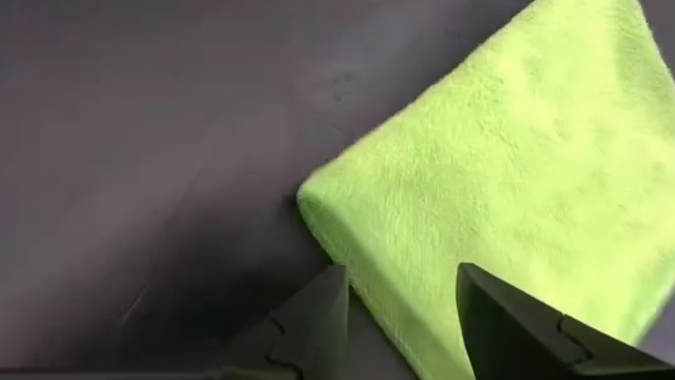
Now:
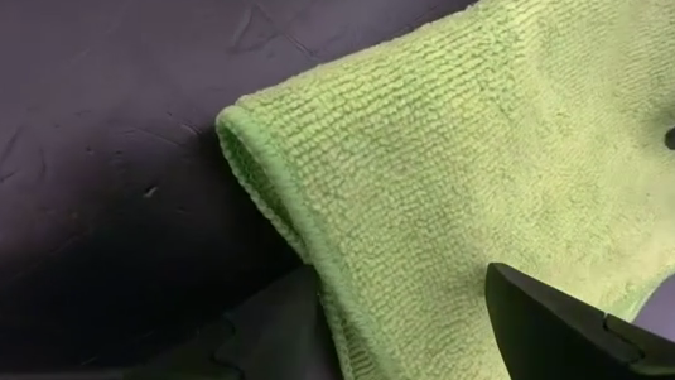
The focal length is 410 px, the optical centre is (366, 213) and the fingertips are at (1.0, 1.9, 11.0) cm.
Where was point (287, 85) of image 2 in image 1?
[341, 158]
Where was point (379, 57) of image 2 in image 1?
[401, 124]
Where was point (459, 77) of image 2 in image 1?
[463, 123]
